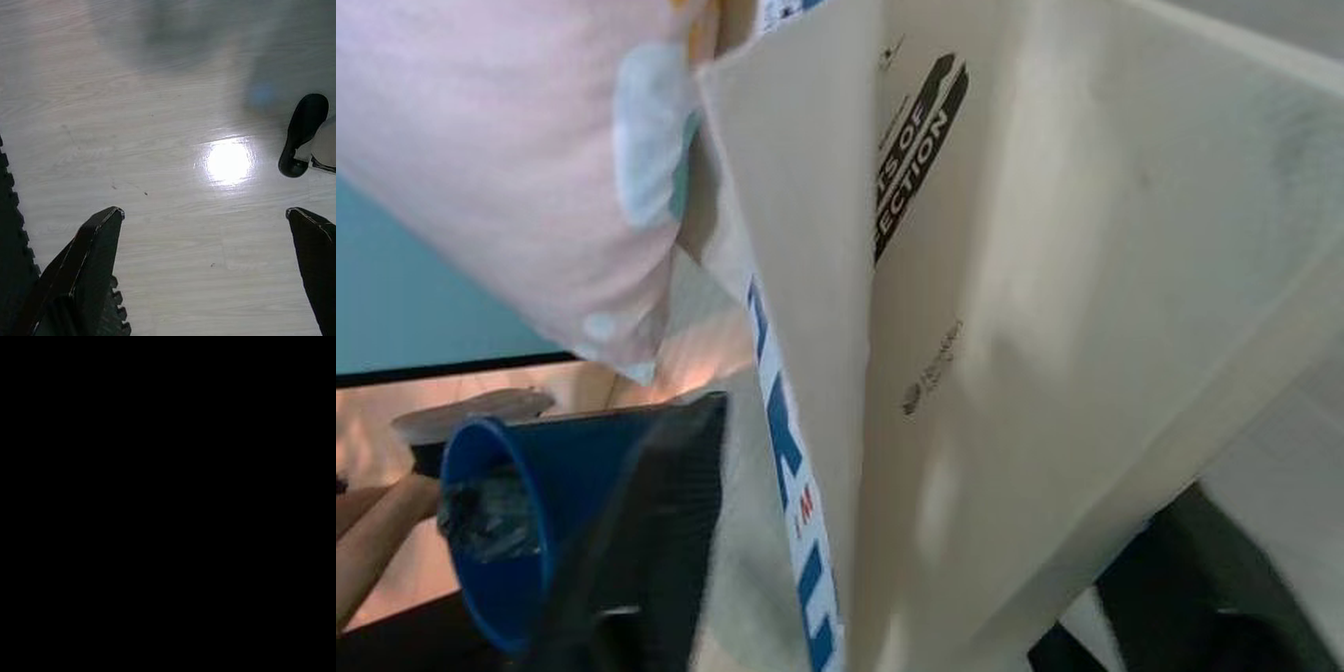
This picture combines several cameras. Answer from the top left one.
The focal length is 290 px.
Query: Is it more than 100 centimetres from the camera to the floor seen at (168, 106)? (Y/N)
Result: N.
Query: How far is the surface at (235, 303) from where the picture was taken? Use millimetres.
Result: 695 millimetres.
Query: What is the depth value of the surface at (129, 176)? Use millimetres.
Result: 653 millimetres.
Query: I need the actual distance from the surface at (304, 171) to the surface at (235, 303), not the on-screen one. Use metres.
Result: 0.370 metres.
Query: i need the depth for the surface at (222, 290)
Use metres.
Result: 0.691 metres.
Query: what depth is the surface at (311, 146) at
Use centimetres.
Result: 50.1 centimetres.
